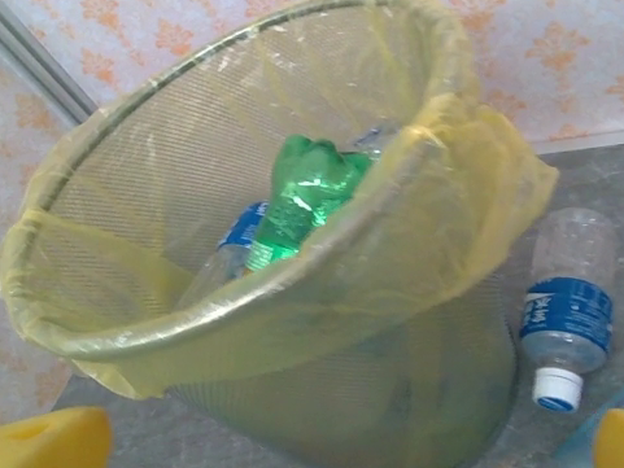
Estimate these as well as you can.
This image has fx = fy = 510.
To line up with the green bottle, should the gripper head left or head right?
left
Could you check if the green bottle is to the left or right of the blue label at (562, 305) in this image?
left
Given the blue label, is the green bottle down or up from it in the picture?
up
